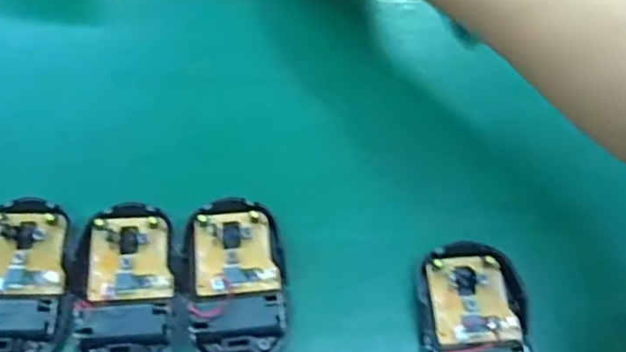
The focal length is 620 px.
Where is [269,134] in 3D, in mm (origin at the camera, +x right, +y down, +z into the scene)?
(-28, -27, 398)

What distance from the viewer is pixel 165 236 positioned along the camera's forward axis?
1.182ft

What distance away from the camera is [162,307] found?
34.1 cm

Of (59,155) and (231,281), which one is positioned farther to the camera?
(59,155)

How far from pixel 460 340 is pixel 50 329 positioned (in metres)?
0.222

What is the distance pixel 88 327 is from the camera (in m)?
0.333

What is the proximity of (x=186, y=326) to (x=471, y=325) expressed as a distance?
15.6 centimetres

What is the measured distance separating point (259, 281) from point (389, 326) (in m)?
0.078

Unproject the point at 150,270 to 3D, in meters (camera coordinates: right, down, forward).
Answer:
(-0.092, 0.053, 0.351)

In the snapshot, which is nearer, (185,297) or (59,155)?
(185,297)

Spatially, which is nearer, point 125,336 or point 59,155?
point 125,336

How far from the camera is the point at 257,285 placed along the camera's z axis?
348mm

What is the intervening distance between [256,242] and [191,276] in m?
0.042

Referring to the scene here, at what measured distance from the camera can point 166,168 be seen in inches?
15.34

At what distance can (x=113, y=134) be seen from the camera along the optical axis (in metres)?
0.408

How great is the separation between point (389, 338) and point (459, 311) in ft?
0.136

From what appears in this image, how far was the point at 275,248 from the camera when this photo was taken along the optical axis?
1.188 ft

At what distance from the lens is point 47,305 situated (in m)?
0.337

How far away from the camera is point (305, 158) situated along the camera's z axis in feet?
1.280

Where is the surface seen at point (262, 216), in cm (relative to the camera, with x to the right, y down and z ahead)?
(-3.0, 2.4, 36.5)

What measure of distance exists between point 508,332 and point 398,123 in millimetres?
139
